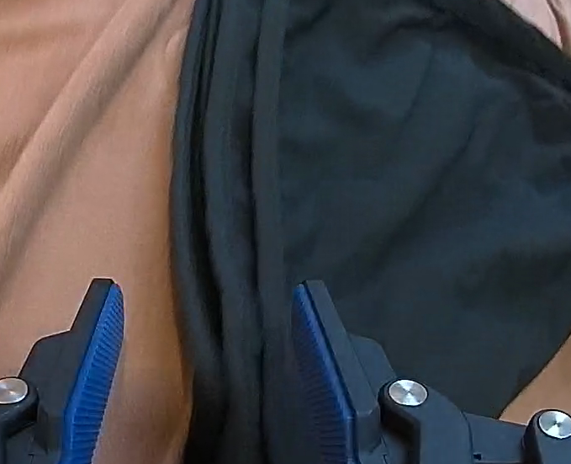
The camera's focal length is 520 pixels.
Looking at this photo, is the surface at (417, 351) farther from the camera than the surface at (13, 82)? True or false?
true
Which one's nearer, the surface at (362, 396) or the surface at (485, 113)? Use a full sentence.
For the surface at (362, 396) versus the surface at (485, 113), closer to the camera is the surface at (362, 396).
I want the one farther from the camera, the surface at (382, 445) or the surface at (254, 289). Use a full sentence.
Depth comparison of the surface at (382, 445) and the surface at (254, 289): the farther is the surface at (254, 289).
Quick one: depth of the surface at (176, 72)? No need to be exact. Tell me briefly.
The surface at (176, 72) sits 18 cm from the camera.
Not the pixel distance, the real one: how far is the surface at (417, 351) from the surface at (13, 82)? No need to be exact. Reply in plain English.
Straight-line distance, the surface at (417, 351) to the surface at (13, 82): 18 cm.
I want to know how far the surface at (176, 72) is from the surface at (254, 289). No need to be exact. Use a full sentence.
The actual distance between the surface at (176, 72) and the surface at (254, 289) is close to 8 cm.
